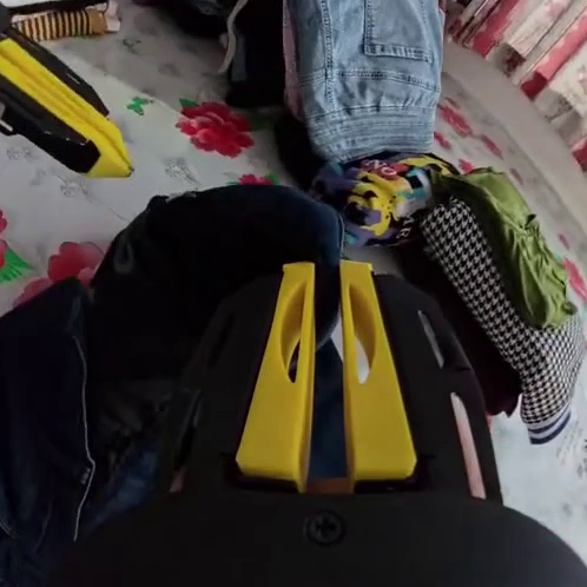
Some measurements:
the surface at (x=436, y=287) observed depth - 53.1 cm
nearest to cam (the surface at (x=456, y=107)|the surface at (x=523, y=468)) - The surface at (x=523, y=468)
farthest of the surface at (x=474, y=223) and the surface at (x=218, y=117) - The surface at (x=218, y=117)
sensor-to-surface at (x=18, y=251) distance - 32.3 cm
